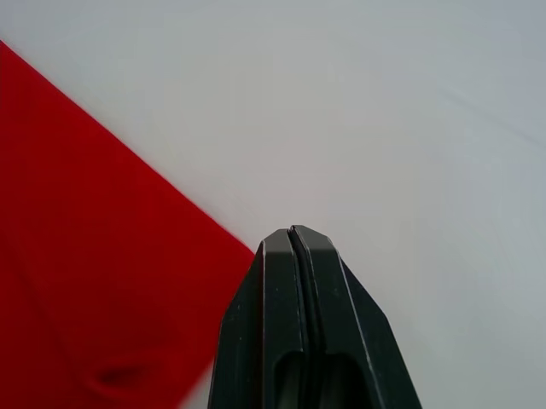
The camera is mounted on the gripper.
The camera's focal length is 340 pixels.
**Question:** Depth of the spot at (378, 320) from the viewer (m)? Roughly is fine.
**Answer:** That's 0.06 meters.

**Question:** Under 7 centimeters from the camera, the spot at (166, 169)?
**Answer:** no

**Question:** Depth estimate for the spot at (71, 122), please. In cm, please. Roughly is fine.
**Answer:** Roughly 17 centimeters.

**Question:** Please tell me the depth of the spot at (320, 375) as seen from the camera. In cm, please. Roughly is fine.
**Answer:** Looks like 6 centimeters.

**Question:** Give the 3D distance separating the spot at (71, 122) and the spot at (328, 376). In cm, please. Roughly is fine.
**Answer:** Close to 18 centimeters.

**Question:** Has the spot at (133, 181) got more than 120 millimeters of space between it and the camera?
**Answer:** yes

